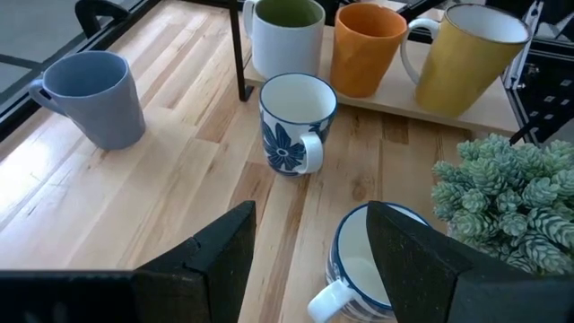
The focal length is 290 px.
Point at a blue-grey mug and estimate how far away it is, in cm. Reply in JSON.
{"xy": [94, 97], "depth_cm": 31.1}
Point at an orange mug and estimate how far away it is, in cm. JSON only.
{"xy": [368, 49], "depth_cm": 35.2}
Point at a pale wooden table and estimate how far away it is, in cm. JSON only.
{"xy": [134, 206], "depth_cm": 34.1}
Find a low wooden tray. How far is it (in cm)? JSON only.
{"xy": [484, 111], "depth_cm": 42.2}
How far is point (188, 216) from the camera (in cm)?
33.9
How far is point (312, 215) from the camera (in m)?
0.351
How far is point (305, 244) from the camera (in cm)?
32.8
